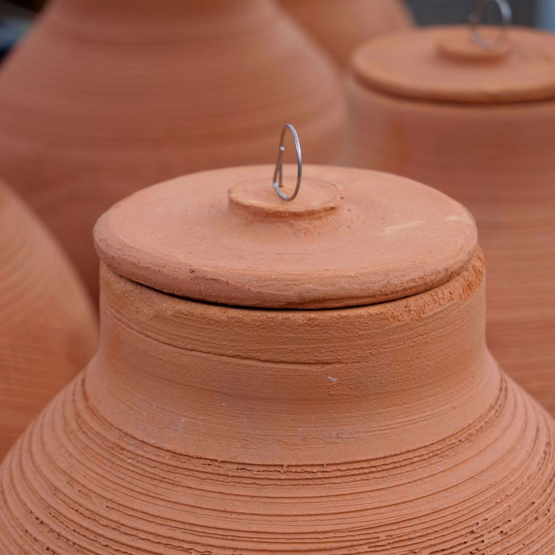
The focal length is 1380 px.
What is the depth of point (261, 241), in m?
0.71
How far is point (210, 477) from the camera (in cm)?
68.1
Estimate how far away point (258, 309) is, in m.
0.67
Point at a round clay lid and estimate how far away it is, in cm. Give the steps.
Position in the image: (288, 237)
Edges: (94, 237), (474, 237)
Span in the image = 474 - 94 = 380 px
True span ~ 19.8 cm
Distance = focal length * true span / span in the image = 1380 * 19.8 / 380 = 71.9 cm
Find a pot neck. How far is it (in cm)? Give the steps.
Position in the image: (293, 373)
Edges: (88, 375), (498, 373)
Span in the image = sqrt((498 - 88)**2 + (375 - 373)**2) = 410 px
True span ~ 20.6 cm
Distance = focal length * true span / span in the image = 1380 * 20.6 / 410 = 69.3 cm
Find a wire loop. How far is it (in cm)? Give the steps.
Position in the image: (280, 164)
Edges: (285, 200), (289, 123)
Span in the image = sqrt((289 - 285)**2 + (200 - 123)**2) = 77 px
True span ~ 4.2 cm
Distance = focal length * true span / span in the image = 1380 * 4.2 / 77 = 75.3 cm
